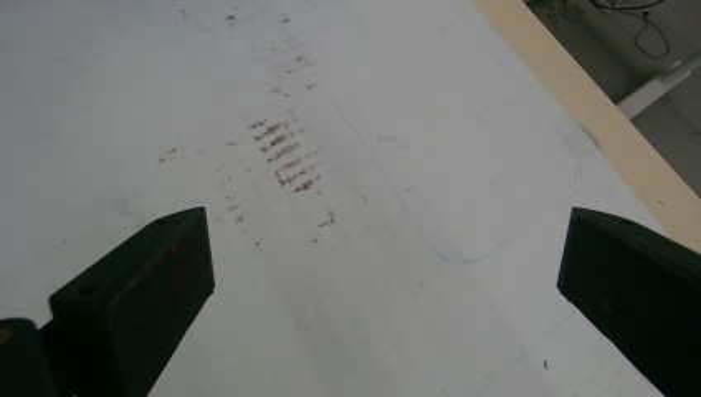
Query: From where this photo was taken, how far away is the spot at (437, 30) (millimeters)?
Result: It's roughly 366 mm from the lens.
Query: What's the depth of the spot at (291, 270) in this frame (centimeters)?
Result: It's roughly 25.7 cm from the lens.
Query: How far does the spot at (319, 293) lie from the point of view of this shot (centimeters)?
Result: Somewhere near 25.4 cm.
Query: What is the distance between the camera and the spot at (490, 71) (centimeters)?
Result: It's 35.6 cm away.
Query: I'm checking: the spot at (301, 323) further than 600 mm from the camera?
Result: No.
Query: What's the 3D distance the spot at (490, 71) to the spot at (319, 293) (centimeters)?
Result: Just about 27.1 cm.
